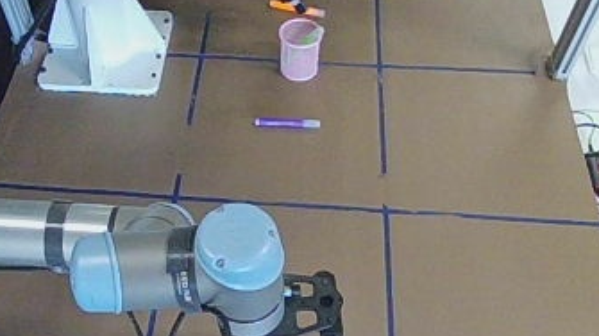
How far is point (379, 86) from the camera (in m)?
1.43
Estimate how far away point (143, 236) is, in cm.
60.6
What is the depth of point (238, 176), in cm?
128.2
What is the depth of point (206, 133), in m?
1.35
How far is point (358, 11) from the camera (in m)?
1.57
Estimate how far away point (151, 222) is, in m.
0.66
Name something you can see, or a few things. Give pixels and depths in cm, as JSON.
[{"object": "pink mesh pen holder", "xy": [299, 49], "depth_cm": 139.6}, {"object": "purple highlighter pen", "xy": [261, 120], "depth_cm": 136.0}]
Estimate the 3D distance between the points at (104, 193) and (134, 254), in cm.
69.3
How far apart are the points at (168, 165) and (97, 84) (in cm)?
27.0
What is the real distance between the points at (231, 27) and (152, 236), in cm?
104.8
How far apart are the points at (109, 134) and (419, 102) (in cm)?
65.0
